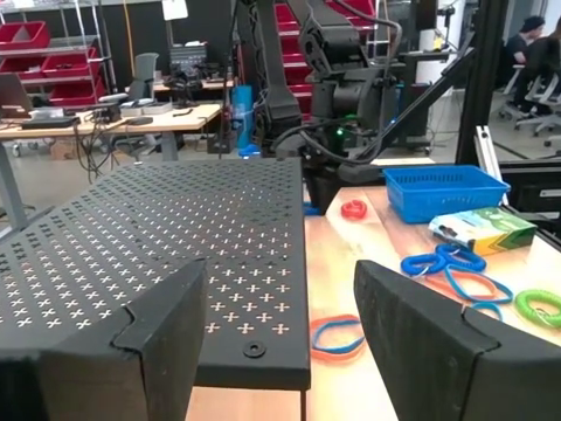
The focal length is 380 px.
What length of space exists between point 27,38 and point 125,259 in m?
4.240

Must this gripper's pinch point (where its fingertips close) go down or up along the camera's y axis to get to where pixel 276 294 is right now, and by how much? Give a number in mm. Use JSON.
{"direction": "down", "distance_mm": 22}

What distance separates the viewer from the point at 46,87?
3.509 metres

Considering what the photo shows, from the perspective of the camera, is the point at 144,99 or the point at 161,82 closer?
the point at 144,99

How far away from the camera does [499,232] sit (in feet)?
1.615

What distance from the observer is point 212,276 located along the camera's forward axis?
8.21 inches

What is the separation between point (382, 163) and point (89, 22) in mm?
3790

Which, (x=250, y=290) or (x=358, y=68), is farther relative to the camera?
(x=358, y=68)

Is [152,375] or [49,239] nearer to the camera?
[152,375]

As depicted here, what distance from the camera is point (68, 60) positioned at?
3.445 m

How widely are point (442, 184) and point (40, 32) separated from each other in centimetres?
404.6

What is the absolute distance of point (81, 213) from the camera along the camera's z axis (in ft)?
0.977

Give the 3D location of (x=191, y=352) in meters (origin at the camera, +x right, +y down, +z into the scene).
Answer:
(-0.021, 0.033, 0.086)

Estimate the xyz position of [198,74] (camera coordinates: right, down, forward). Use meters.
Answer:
(-0.773, -1.267, 3.476)

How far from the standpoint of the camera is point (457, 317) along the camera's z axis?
72 mm

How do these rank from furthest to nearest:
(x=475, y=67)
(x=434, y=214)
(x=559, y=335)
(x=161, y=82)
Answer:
(x=161, y=82), (x=475, y=67), (x=434, y=214), (x=559, y=335)

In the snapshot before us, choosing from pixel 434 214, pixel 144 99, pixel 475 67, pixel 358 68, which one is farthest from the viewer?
pixel 144 99

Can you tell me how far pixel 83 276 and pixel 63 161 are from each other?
14.239 feet

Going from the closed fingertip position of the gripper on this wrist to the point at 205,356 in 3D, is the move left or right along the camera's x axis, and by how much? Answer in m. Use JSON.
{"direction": "left", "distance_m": 0.032}

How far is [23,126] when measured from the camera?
1946 millimetres

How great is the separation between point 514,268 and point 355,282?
17.19 inches

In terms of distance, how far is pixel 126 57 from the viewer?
364.0 cm

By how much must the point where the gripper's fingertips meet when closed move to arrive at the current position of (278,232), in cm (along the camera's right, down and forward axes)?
(-0.3, -0.6, 14.6)

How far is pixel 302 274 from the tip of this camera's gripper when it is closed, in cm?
10.0

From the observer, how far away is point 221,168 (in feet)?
1.298

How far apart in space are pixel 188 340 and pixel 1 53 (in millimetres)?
4427

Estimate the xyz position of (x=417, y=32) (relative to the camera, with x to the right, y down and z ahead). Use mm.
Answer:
(1366, -1787, 3911)
